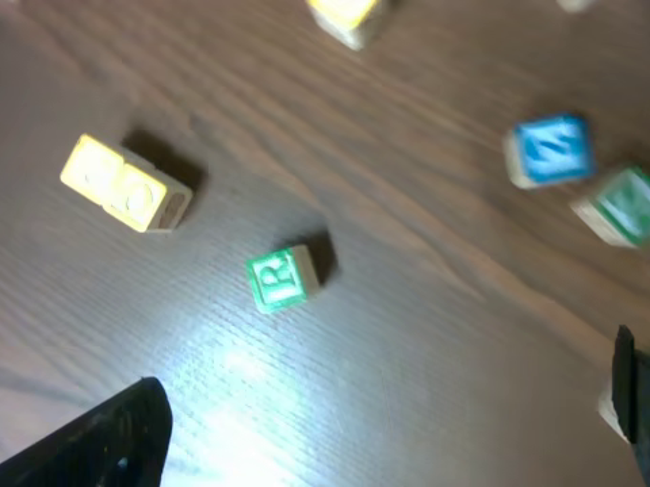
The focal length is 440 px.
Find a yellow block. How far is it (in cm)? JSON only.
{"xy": [94, 164], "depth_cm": 24.7}
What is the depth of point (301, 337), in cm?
26.9
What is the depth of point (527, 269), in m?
0.255
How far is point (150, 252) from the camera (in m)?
0.276
